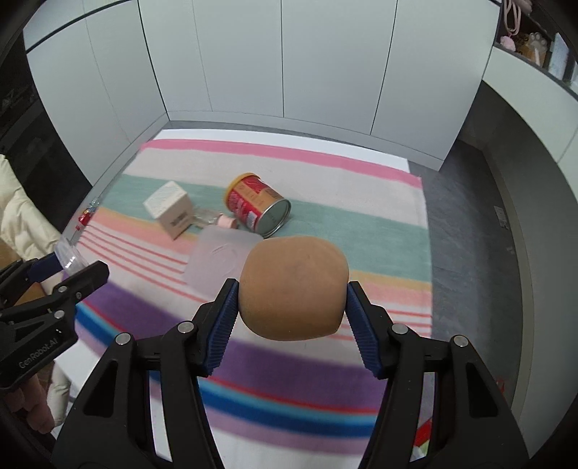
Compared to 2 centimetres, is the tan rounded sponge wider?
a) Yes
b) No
a
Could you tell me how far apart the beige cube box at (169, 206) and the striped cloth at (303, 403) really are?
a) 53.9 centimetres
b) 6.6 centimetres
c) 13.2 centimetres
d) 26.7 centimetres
d
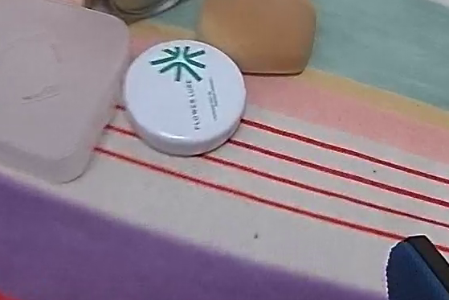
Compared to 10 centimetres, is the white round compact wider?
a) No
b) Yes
a
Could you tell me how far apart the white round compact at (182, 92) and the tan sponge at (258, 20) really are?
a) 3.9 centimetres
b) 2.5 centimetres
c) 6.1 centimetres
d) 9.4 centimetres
c
